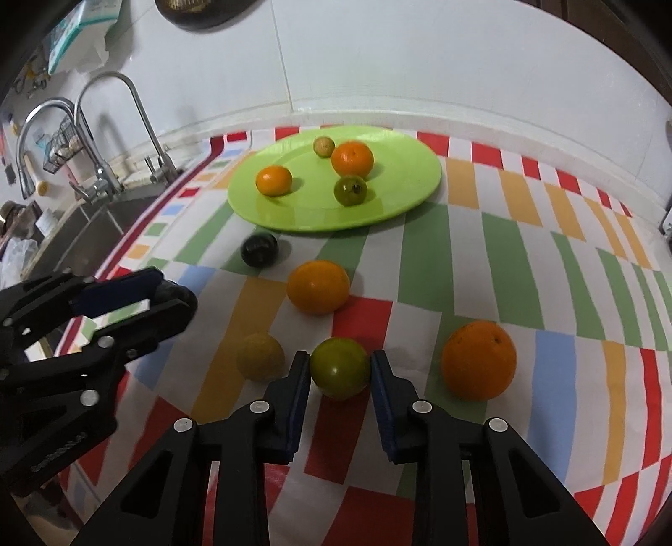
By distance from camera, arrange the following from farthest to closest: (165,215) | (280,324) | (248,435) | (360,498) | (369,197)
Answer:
1. (165,215)
2. (369,197)
3. (280,324)
4. (360,498)
5. (248,435)

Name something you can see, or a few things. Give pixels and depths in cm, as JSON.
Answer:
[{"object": "bench cloth", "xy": [483, 261], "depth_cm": 17.2}, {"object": "green fruit", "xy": [340, 368], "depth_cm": 10.9}]

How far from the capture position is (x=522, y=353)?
12.8 cm

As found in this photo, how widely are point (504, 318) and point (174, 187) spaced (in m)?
0.443

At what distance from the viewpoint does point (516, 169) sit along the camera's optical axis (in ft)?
0.815

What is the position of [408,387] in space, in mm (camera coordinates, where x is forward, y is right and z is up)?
(92, 26, -38)

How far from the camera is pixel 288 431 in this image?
0.232 ft

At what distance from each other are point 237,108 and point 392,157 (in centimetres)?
28.3

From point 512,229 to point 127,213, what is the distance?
57.5 cm

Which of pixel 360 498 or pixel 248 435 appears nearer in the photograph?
pixel 248 435

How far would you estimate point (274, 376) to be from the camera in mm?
132

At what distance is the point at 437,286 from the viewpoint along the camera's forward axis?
0.164 metres

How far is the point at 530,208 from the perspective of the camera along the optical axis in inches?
8.10

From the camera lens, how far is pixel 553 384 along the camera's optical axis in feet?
0.365

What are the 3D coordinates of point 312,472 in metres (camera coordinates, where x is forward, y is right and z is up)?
(0.106, -0.014, -0.093)

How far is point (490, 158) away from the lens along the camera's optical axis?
10.22 inches

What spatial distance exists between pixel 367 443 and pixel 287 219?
0.551ft

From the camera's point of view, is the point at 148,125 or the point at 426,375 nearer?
the point at 426,375
